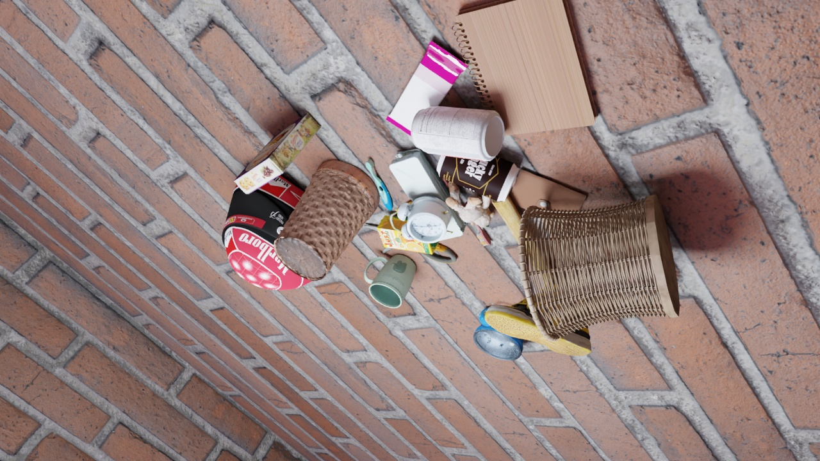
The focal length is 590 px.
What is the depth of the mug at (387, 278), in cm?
134.2
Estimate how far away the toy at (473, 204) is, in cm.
108.6
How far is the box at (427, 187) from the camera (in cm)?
112.7
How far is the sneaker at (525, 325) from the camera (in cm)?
109.1
